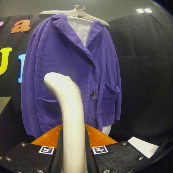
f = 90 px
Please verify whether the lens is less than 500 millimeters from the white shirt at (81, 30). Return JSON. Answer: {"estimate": true}
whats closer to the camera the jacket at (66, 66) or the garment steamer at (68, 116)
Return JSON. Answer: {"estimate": "garment steamer"}
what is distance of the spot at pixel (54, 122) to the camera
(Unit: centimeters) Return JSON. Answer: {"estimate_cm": 26}
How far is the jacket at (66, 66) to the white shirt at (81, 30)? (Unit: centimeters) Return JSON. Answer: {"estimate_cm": 20}
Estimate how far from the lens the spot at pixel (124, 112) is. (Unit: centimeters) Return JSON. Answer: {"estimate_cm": 79}
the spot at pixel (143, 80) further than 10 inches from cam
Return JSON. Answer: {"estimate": true}
